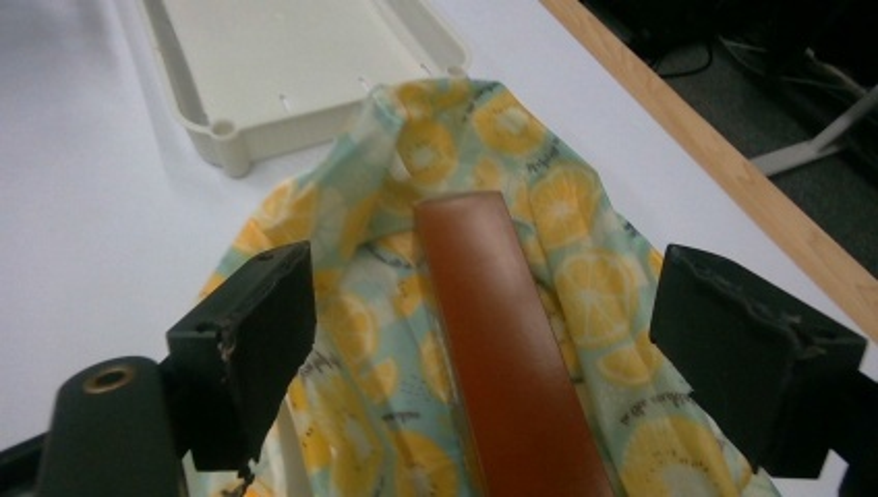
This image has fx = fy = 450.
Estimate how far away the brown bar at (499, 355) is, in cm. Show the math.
Physical size ≈ 4.8 cm
Opposite edges: (455, 372), (554, 336)
Size in the image = √((554 - 455)² + (372 - 336)²) = 105 px
Depth = focal length × physical size / size in the image = 450 × 4.8 / 105 = 20.6 cm
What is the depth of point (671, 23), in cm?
156.8
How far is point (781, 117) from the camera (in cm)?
150.4
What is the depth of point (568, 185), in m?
0.25
